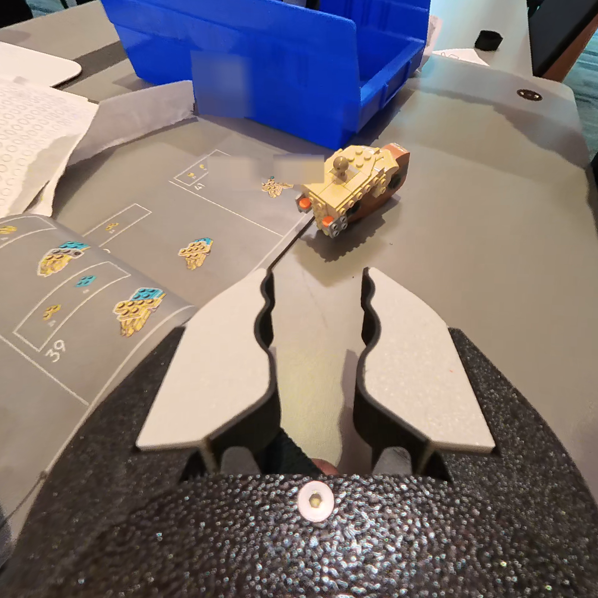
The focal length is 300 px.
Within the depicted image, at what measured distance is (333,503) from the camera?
49mm

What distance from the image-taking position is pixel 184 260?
21.4 cm

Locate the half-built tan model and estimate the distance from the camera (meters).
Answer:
(353, 188), 0.194 meters

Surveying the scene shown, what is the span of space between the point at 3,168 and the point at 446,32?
987mm

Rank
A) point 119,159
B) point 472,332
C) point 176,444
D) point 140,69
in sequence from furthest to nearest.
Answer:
point 140,69 > point 119,159 > point 472,332 > point 176,444

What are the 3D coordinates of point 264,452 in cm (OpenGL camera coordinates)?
(-1.6, -7.5, -15.0)

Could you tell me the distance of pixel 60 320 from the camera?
0.153 m

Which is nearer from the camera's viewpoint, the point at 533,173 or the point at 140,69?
the point at 533,173

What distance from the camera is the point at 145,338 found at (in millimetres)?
148

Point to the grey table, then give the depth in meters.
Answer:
(485,287), 0.214 meters

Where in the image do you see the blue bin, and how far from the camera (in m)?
[283, 66], 0.261 m

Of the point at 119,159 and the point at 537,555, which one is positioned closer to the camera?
the point at 537,555

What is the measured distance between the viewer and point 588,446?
0.509 ft

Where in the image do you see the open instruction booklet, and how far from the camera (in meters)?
[125,248], 0.218 meters

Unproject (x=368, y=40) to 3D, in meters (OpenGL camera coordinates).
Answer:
(0.090, 0.328, -0.373)

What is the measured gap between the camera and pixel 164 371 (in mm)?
80

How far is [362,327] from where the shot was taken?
194 millimetres

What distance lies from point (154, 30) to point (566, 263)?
0.431m

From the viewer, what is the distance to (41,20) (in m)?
0.450

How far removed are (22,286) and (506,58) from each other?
39.05 inches

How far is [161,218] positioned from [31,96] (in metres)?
0.172
